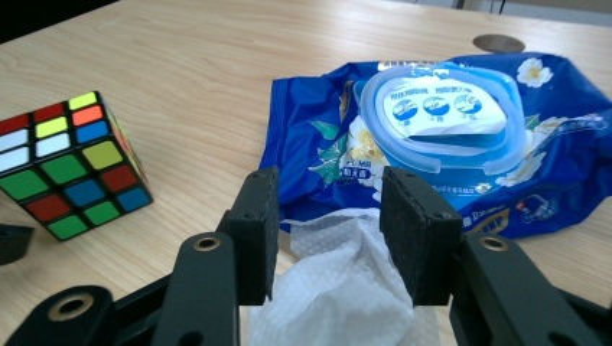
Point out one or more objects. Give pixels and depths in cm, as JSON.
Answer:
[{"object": "blue pack", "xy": [449, 144], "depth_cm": 17.3}, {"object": "white wipe", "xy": [339, 296], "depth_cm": 13.3}]

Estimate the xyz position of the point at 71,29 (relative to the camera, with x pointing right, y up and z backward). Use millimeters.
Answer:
(-324, 199, -432)

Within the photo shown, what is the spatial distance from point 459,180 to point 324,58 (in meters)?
0.211

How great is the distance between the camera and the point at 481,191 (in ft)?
0.545

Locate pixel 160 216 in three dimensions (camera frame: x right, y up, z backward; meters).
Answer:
(-0.090, -0.028, -0.195)

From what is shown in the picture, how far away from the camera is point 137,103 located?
0.288 meters

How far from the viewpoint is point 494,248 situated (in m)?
0.065

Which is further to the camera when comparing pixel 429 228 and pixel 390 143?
pixel 390 143

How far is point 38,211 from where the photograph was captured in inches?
6.54

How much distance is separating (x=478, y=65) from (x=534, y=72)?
0.035m

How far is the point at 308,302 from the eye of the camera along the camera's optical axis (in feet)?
0.455

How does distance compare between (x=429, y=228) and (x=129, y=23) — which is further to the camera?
(x=129, y=23)

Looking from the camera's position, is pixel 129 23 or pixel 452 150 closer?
pixel 452 150

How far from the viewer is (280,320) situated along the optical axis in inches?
5.38

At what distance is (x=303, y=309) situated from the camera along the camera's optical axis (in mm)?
137

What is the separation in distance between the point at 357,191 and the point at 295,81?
102mm

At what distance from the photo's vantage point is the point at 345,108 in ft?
0.724

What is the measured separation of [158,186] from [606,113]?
0.261m
